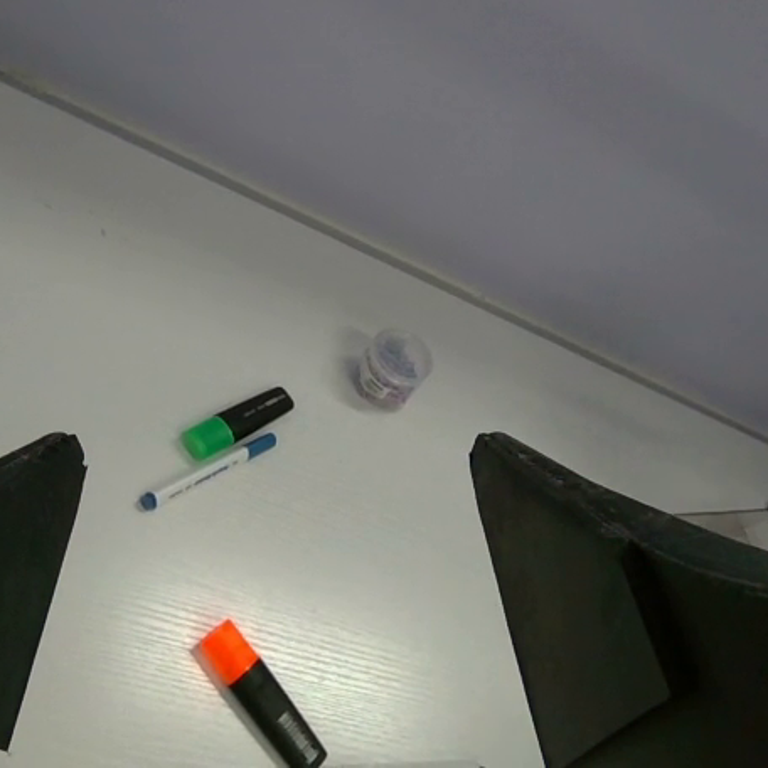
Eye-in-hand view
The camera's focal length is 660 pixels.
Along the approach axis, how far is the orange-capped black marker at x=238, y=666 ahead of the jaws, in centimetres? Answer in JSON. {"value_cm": 3.4}
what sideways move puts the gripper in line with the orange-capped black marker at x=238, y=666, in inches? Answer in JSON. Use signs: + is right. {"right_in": -1.3}
